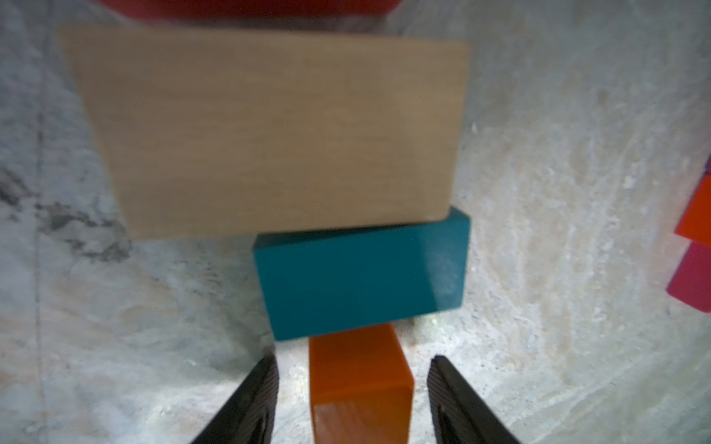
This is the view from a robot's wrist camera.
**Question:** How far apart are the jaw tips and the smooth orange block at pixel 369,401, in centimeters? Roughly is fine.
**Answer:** 3 cm

